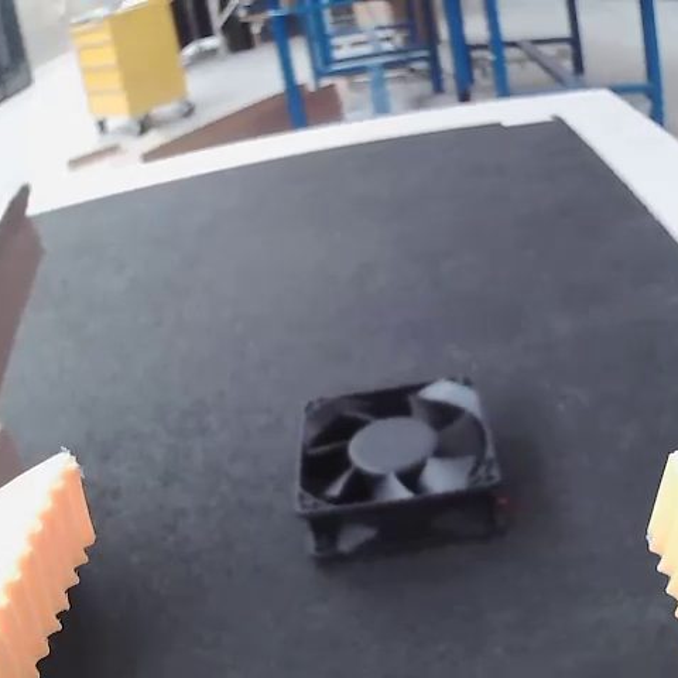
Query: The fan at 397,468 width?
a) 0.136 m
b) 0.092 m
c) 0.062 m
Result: b) 0.092 m
